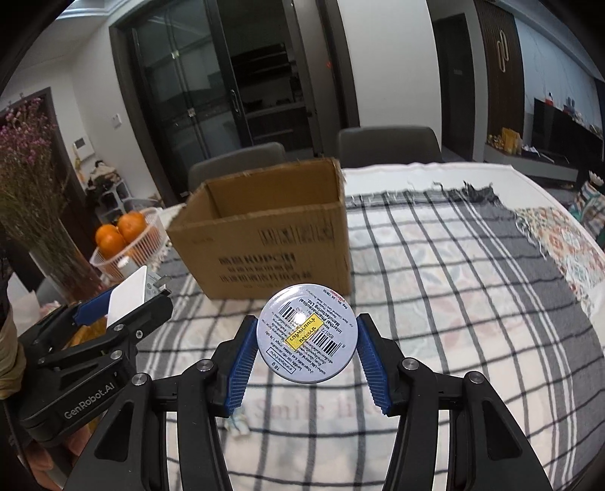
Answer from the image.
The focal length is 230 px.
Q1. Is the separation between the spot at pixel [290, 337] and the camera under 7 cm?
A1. nope

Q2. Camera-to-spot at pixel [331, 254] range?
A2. about 26.7 cm

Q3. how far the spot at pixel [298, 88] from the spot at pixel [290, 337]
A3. about 374.5 cm

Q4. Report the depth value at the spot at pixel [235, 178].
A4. about 36.0 cm

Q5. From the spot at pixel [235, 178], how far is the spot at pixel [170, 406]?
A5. about 36.0 cm

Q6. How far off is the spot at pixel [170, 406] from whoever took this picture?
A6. about 6.2 cm

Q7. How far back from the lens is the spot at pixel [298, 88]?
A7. about 280.1 cm

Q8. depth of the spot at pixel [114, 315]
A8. about 12.7 cm

